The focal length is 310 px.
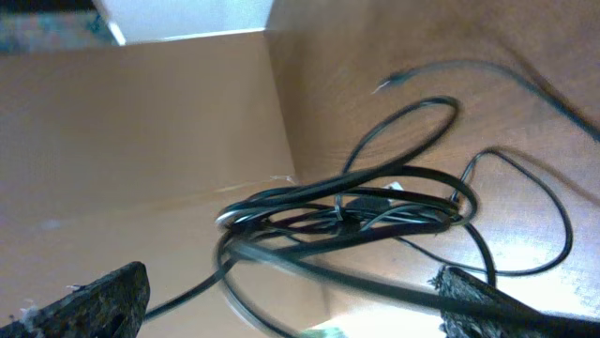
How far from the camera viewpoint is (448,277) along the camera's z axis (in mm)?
91

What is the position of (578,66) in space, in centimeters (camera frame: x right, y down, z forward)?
(17.5, -6.3, 18.7)

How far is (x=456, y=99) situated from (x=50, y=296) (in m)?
0.855

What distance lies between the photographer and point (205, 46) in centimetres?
79.6

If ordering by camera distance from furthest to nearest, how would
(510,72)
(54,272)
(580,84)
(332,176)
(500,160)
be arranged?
(54,272)
(332,176)
(500,160)
(510,72)
(580,84)

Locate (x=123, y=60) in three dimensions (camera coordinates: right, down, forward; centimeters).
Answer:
(-42.2, -26.1, 73.3)

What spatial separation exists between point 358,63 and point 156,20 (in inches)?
20.43

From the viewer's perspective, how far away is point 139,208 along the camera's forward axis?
2.362ft

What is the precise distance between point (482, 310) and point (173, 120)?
783 millimetres

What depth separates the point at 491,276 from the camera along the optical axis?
28.1 cm

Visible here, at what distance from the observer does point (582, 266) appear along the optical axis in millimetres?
208

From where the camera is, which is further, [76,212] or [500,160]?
[76,212]

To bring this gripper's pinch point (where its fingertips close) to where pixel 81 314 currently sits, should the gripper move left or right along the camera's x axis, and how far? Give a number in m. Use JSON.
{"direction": "left", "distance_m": 0.047}

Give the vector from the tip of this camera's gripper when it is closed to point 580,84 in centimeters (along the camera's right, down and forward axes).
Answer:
(17.7, -8.7, 9.3)

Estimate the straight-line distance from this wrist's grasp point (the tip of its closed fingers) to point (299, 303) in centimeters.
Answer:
78.6

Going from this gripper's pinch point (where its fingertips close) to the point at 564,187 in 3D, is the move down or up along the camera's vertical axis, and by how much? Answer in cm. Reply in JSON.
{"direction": "up", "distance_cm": 2.2}

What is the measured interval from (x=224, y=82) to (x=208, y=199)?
1.015ft

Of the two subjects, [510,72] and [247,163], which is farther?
[247,163]

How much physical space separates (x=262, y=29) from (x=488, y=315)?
88.8cm

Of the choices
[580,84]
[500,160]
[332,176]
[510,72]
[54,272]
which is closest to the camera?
[580,84]

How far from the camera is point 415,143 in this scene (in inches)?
13.61

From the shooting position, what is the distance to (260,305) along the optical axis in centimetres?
78.1

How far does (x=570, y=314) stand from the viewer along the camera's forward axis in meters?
0.223

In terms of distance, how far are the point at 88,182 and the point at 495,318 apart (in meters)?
0.817

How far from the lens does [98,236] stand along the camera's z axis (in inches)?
27.28

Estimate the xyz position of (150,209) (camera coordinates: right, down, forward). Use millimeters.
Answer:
(-352, 100, 726)

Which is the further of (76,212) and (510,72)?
(76,212)
